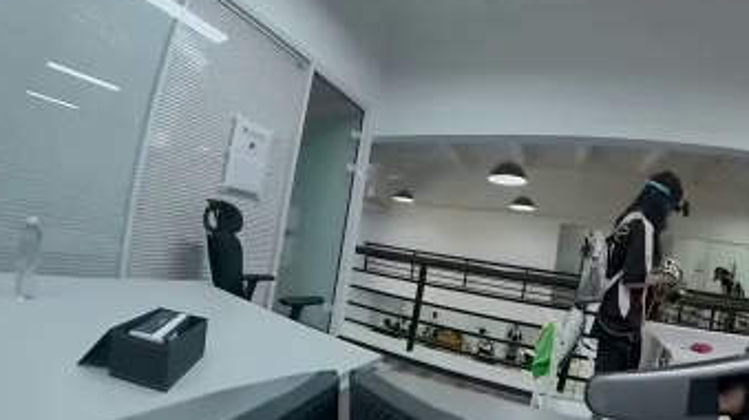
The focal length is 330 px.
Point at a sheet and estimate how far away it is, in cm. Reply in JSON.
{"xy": [248, 142], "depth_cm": 204.5}
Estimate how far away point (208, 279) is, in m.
1.873
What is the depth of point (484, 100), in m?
2.659
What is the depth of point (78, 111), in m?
1.209
